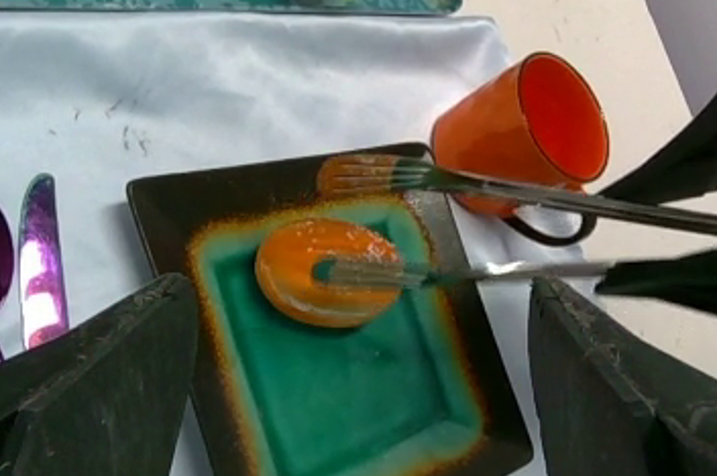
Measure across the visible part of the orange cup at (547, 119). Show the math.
Physical size ~ 10.2 cm
Edge pixels: (453, 106), (605, 128)
Size in the image = sqrt((605 - 453)**2 + (128 - 106)**2) = 154 px
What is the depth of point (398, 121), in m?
0.53
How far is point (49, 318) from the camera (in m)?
0.35
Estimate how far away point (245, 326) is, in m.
0.40
